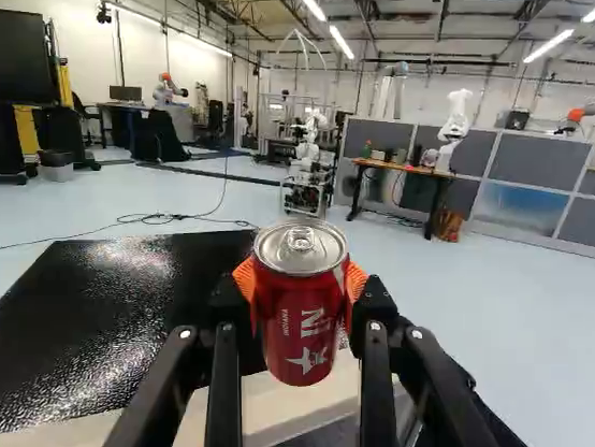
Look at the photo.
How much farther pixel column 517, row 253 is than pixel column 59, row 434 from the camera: 247 cm.
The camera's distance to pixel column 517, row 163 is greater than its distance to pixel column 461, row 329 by 123 cm.
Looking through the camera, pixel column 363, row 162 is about 294 cm away.
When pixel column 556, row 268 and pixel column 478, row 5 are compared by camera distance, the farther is pixel column 478, row 5.
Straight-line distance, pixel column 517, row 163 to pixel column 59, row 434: 372 cm.
